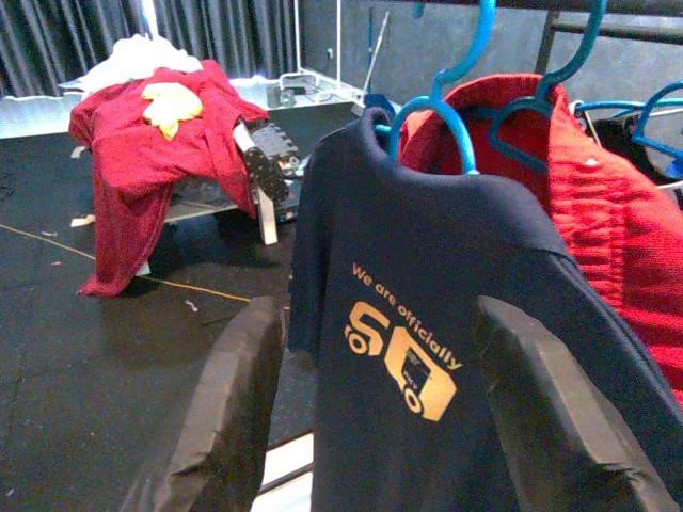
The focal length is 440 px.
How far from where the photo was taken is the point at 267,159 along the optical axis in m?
1.142

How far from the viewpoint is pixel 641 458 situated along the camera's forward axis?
0.061 metres

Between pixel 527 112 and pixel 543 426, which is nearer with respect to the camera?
pixel 543 426

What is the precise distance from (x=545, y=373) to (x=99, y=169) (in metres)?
1.288

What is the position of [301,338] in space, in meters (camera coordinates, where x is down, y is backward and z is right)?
(0.099, -0.515, -0.050)

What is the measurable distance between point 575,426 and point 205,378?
2.32 inches

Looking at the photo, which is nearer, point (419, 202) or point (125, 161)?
point (419, 202)

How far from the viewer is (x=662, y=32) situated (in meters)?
0.482

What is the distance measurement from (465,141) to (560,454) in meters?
0.178

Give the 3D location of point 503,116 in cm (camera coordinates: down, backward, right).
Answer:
(-8.9, -27.7, 10.2)

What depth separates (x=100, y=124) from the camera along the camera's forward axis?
1.262 metres

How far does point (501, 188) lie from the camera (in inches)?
7.90

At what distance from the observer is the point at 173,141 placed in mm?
1204

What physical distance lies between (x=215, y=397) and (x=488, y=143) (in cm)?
27.0

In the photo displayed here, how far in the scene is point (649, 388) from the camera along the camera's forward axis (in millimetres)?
155

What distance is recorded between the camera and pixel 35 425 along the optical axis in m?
0.981

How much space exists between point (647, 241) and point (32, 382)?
50.99 inches

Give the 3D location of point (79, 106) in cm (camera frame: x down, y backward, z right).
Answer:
(-50.7, -146.5, -89.7)

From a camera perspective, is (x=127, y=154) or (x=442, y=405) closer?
(x=442, y=405)

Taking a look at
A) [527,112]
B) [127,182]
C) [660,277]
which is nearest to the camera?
[660,277]

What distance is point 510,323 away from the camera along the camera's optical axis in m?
0.088

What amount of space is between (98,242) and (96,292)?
182mm

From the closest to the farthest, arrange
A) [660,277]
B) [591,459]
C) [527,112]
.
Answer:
[591,459] < [660,277] < [527,112]
